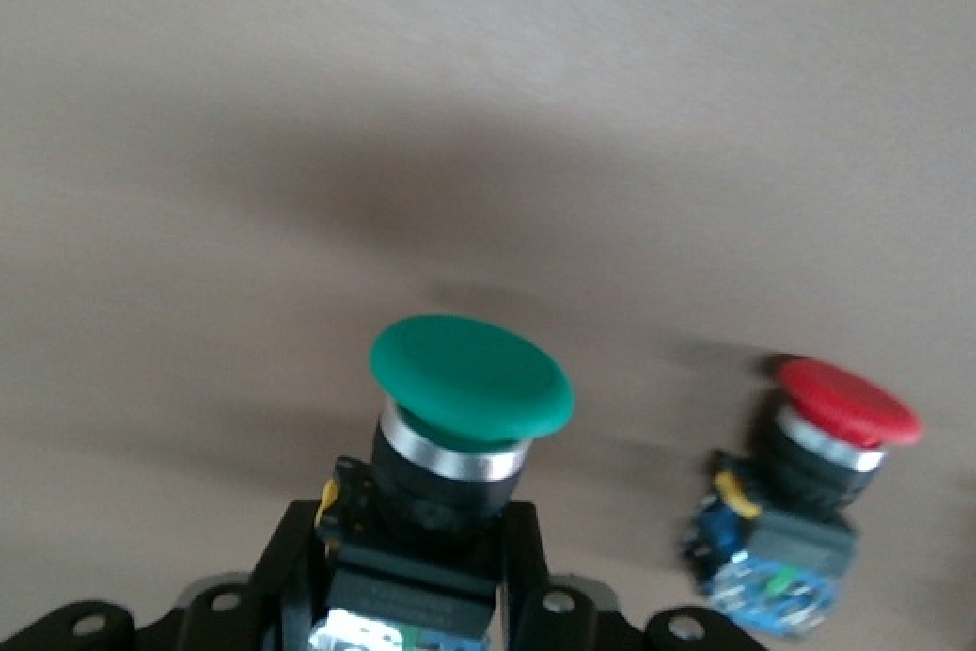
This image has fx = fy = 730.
Q1. How far is the green-capped button located at (486, 390) from where the picture was taken? Give it in millimeters. Roughly is fine.
A1. The camera is 133 mm from the green-capped button located at (486, 390).

Q2. Estimate the green-capped button located at (486, 390)'s real width, not how big it looks in the image. Give it in millimeters. Roughly is fine.
A2. That'd be about 38 mm.

Q3. need distance the red-capped button located at (832, 399) to the green-capped button located at (486, 390)
Give it in millimeters. Roughly is fine.
A3. Roughly 123 mm in a straight line.

